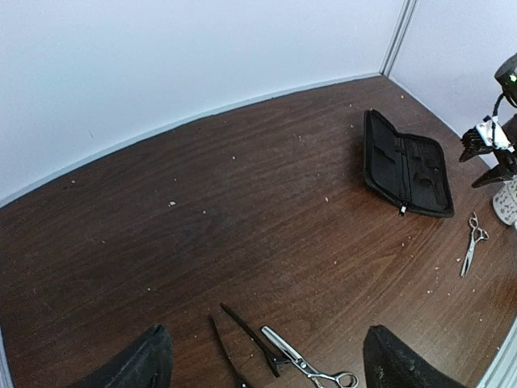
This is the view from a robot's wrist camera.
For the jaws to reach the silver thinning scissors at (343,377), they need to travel 3.9 inches to the right, 9.3 inches down and 4.3 inches forward.
